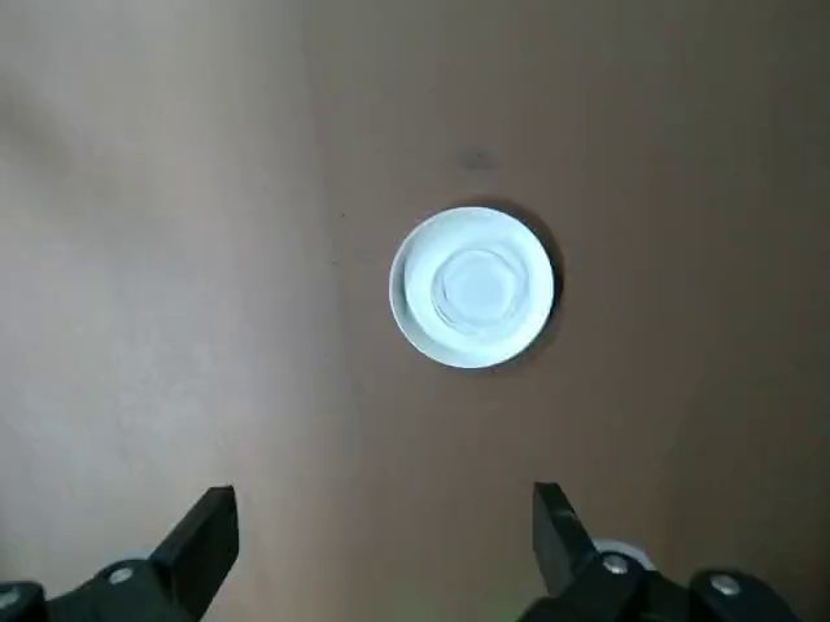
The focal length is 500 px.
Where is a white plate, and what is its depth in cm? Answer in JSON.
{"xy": [471, 277], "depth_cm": 57.9}
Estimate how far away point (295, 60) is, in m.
0.538
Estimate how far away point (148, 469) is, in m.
0.652
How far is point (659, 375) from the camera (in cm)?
59.4
